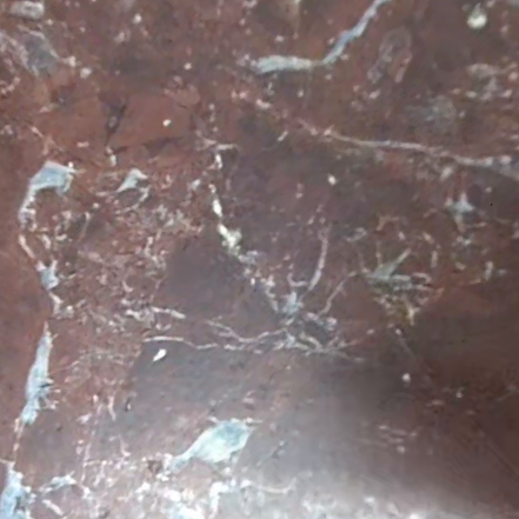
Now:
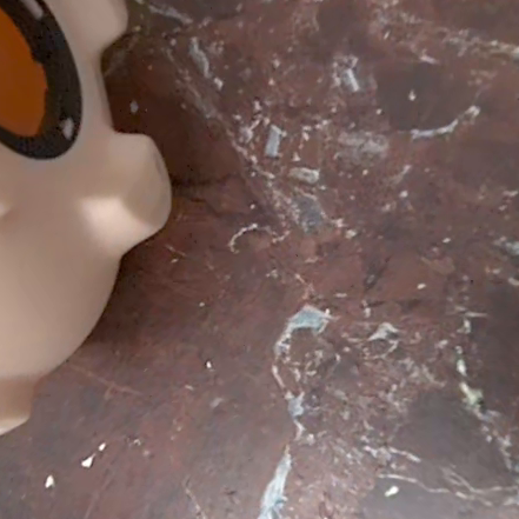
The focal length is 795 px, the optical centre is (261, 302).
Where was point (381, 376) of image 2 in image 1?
[136, 229]
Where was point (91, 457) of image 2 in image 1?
out of view
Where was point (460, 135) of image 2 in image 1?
out of view
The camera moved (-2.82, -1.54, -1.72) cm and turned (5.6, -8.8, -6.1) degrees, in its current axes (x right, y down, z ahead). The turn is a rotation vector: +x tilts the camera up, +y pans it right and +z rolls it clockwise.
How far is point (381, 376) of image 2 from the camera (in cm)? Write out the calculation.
In image 1: (136, 229)
Lens distortion: small, but non-square pixels can throw off triangulation
Depth by eye ≈ 18.7 cm
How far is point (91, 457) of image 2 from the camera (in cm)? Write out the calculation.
In image 1: out of view, so can't triangulate
Depth by eye ≈ 22.5 cm
